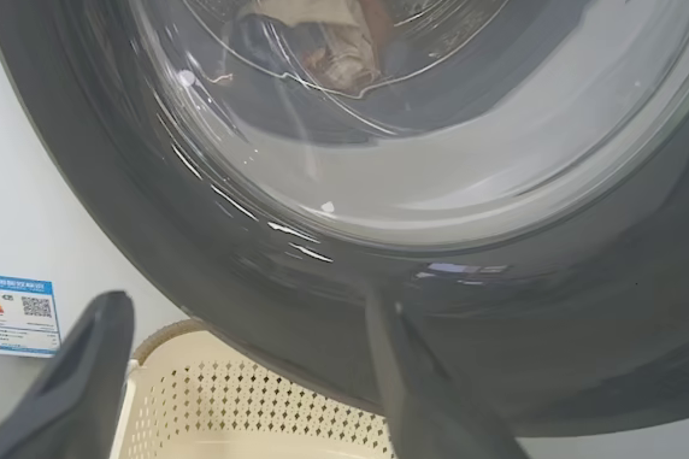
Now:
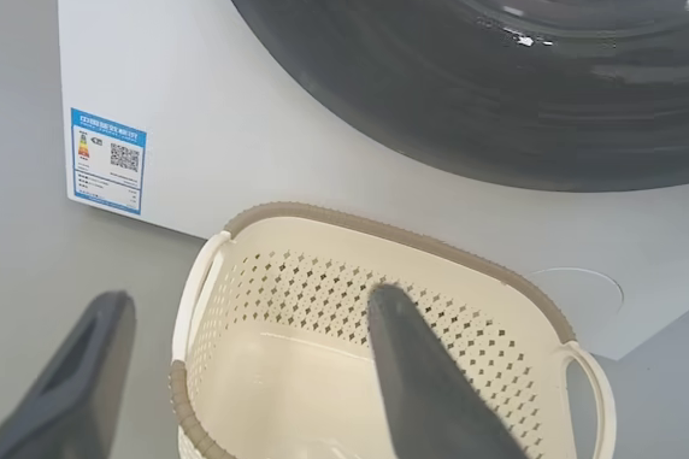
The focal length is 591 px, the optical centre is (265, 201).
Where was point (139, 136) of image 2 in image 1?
[44, 286]
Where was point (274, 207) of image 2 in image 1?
[177, 327]
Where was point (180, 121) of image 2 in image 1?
[80, 265]
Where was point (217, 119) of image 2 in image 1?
[113, 257]
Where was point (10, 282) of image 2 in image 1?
out of view
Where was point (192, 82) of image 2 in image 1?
[82, 230]
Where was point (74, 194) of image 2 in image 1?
out of view
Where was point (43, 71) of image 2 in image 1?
out of view
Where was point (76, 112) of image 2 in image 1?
out of view
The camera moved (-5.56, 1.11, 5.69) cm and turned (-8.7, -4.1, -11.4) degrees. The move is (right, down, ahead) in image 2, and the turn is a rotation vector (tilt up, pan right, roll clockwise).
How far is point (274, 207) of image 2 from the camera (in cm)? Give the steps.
In image 1: (177, 327)
Lens distortion: small
Without the rotation = (177, 327) rotated by (8.7, 4.1, 11.4) degrees = (207, 220)
Parallax in x = 207 - 274 = -67 px
Pixels from centre = 207 - 265 = -58 px
Depth = (focal length × move right - pixels from centre × move ahead) / parallax = (591 × (-5.56) - (-58) × 5.69) / (-67) = (-3285.96 - (-330.02)) / (-67) = -2955.94 / (-67) = 44.1 cm
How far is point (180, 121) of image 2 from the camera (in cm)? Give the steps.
In image 1: (80, 265)
Lens distortion: small
Without the rotation = (80, 265) rotated by (8.7, 4.1, 11.4) degrees = (125, 142)
Parallax in x = 125 - 180 = -55 px
Pixels from centre = 125 - 265 = -140 px
Depth = (focal length × move right - pixels from centre × move ahead) / parallax = (591 × (-5.56) - (-140) × 5.69) / (-55) = (-3285.96 - (-796.6)) / (-55) = -2489.36 / (-55) = 45.3 cm
